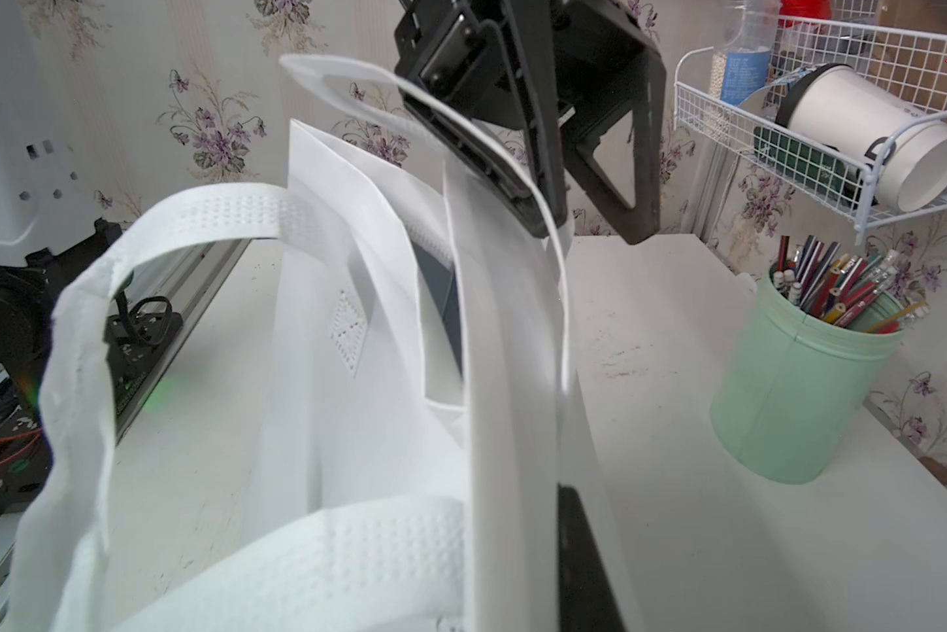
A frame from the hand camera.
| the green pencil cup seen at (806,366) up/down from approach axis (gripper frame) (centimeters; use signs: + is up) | -13.1 |
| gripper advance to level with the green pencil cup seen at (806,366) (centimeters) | 20.6 |
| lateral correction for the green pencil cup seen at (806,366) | right |
